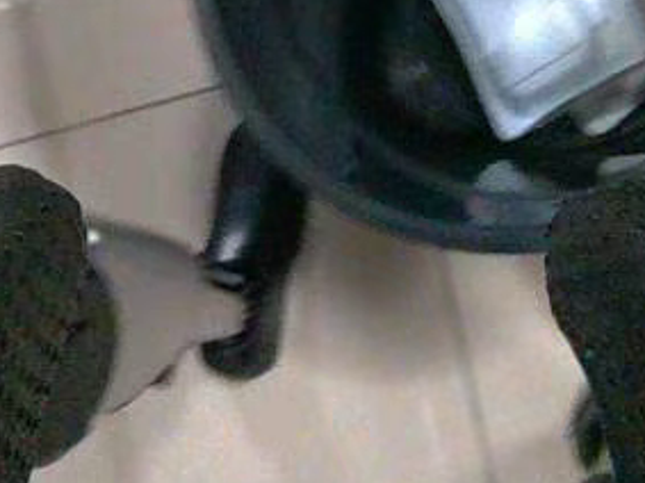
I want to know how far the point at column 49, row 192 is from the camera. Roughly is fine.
10cm
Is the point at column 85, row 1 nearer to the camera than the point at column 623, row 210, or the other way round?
the point at column 623, row 210
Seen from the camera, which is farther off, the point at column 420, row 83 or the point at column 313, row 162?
the point at column 420, row 83
